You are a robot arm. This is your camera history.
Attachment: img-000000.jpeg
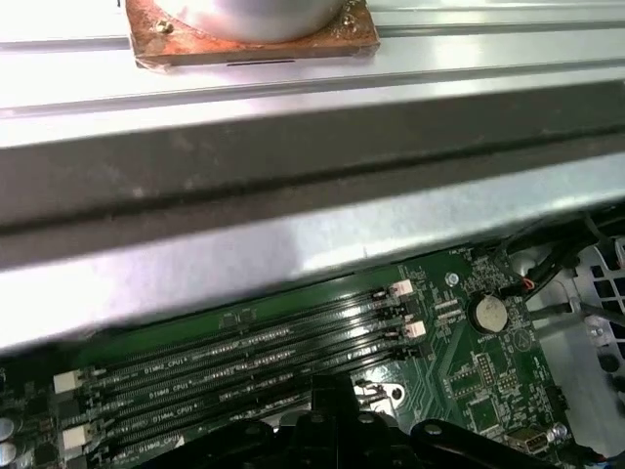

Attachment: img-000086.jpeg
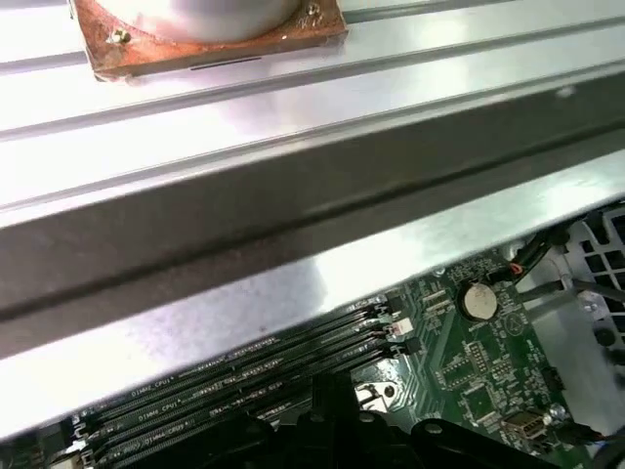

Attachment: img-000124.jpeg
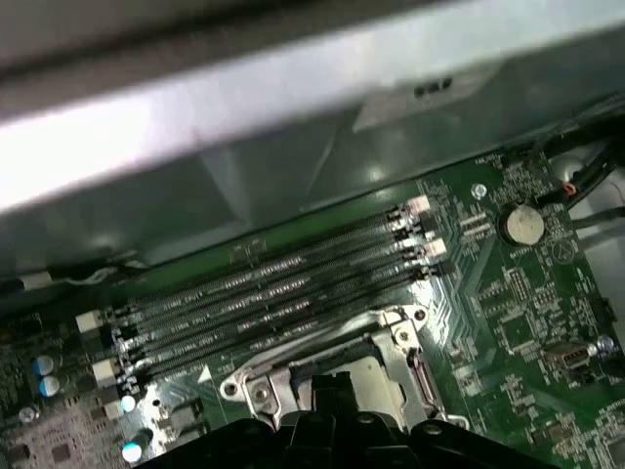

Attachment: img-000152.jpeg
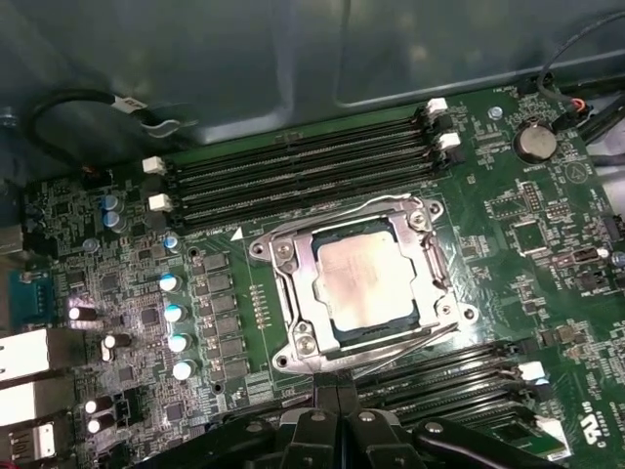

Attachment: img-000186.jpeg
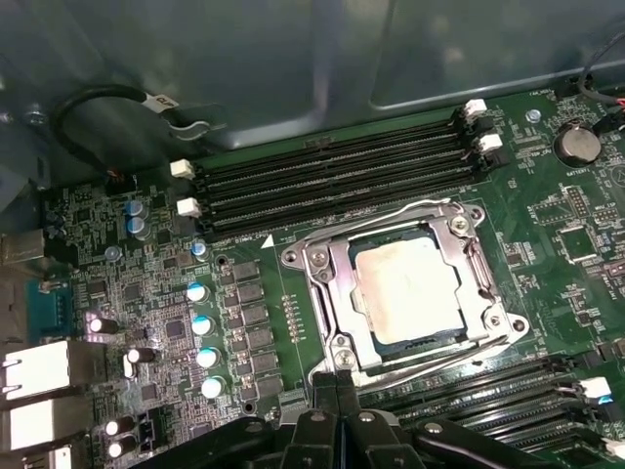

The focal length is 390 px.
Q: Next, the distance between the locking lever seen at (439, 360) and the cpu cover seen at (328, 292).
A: 5.7 cm
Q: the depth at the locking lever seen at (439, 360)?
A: 17.0 cm
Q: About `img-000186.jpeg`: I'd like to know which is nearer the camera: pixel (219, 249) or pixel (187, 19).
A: pixel (187, 19)
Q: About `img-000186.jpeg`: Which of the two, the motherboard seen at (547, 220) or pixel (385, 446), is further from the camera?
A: the motherboard seen at (547, 220)
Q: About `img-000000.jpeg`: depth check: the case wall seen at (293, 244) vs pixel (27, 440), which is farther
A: pixel (27, 440)
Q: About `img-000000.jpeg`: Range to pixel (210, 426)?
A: 16.4 cm
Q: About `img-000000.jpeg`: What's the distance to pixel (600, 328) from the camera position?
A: 24.7 cm
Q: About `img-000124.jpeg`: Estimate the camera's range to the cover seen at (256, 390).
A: 16.9 cm
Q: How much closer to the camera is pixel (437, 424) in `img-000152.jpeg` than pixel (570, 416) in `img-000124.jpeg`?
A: 8.4 cm
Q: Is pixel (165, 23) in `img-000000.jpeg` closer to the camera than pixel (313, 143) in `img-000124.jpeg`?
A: no
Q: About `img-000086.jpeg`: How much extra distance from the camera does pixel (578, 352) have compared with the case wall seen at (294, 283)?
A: 19.7 cm
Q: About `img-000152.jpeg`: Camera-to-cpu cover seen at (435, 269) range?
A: 19.1 cm
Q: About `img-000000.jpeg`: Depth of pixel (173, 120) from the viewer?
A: 22.1 cm
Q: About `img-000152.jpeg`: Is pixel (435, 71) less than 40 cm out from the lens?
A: yes
